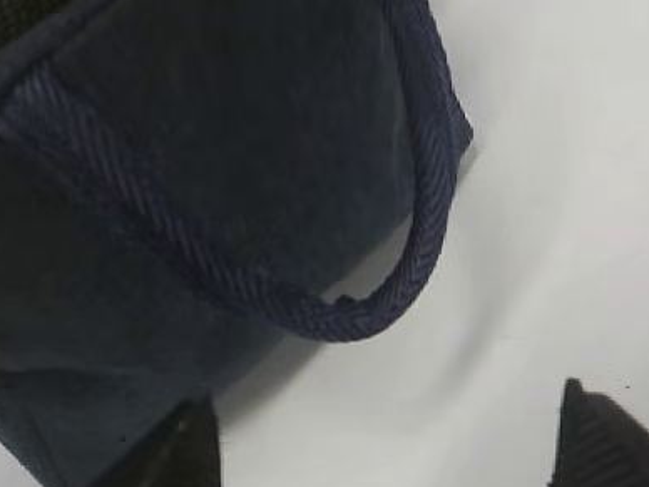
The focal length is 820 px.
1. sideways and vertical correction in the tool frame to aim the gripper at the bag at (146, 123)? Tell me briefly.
It's 2.3 inches left and 0.9 inches up.
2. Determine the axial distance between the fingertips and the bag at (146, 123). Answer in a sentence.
For the fingertips to be even with the bag at (146, 123), the arm must advance 4.0 inches.
